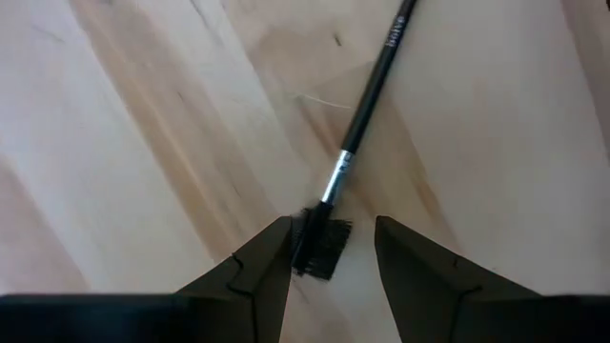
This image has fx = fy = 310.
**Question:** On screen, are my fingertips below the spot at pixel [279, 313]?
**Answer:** No.

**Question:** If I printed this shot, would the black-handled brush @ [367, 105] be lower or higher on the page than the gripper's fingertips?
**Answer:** The black-handled brush @ [367, 105] is higher in the shot.

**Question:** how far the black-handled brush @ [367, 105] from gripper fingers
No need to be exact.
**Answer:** I estimate 2 in.

